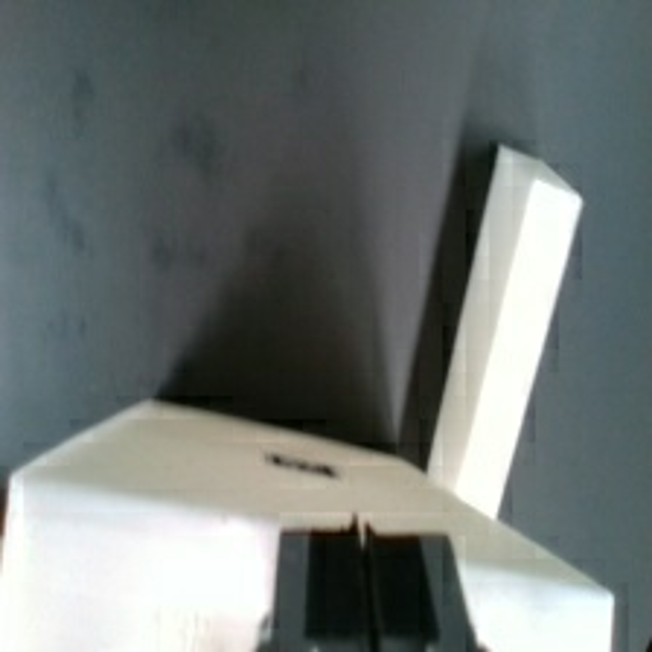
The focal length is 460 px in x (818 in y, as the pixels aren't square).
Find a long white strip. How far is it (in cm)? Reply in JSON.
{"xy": [531, 219], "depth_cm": 17.5}
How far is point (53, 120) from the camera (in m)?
0.175
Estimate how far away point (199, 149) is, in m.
0.183
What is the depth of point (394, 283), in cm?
20.7
